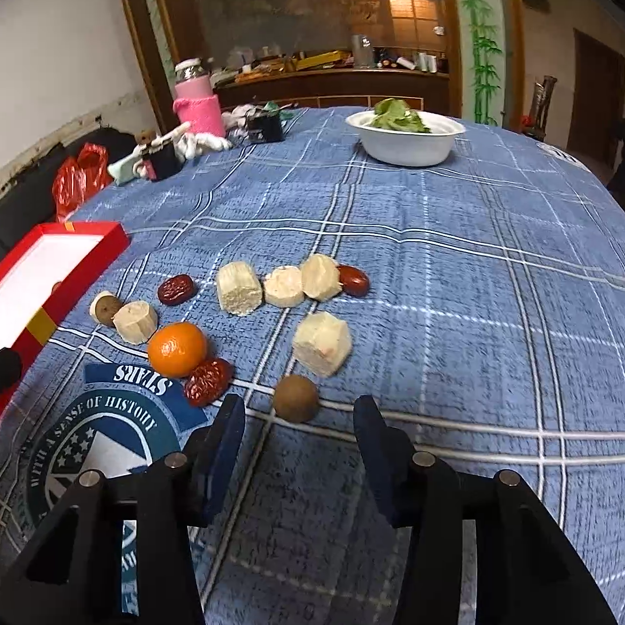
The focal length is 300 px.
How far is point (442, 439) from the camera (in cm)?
12.3
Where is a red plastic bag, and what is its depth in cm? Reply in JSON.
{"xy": [80, 178], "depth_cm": 72.4}
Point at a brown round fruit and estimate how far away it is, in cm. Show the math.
Pixel: (296, 399)
Opposite edges: (275, 391), (318, 407)
Apparent size = sqrt((318 - 275)^2 + (407 - 391)^2) = 46 px
Actual size: about 2.1 cm
Depth = focal length * actual size / apparent size = 300 * 2.1 / 46 = 13.7 cm
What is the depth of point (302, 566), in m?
0.10
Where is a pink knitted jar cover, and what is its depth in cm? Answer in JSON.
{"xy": [203, 113], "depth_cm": 43.7}
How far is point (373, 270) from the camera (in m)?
0.20
